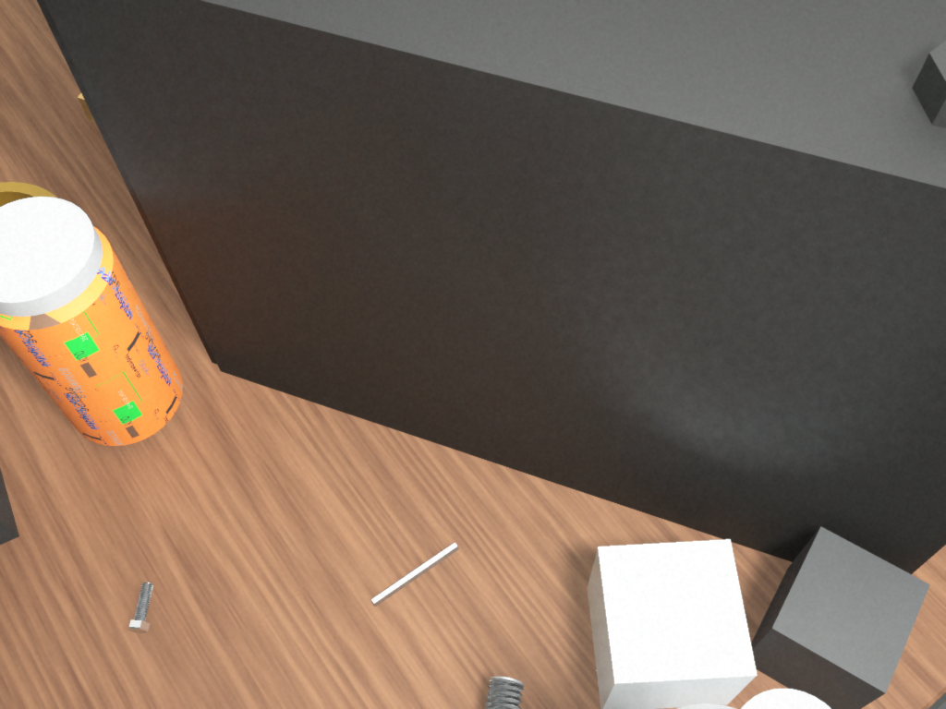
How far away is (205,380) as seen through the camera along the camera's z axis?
1.833 ft

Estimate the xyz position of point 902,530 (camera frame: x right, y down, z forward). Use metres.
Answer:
(0.189, 0.077, 0.431)

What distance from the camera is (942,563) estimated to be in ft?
1.630

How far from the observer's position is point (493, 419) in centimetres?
48.6

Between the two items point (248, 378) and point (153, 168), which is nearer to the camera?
point (153, 168)

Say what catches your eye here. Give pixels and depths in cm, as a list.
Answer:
- block (668, 625): 42.3 cm

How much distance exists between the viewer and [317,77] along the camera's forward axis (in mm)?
322

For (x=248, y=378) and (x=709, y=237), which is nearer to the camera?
(x=709, y=237)

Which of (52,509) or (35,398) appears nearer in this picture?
(52,509)

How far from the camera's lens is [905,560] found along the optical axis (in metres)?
0.453

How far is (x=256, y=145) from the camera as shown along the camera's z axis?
366 mm

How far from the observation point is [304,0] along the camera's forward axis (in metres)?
0.311

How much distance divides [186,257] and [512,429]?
178 mm

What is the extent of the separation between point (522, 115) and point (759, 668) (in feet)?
0.999

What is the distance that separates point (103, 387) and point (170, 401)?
55 millimetres

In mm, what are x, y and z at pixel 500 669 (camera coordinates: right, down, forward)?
(13, 153, 473)

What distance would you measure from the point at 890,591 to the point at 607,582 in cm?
12.4

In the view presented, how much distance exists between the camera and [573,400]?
44.0 cm
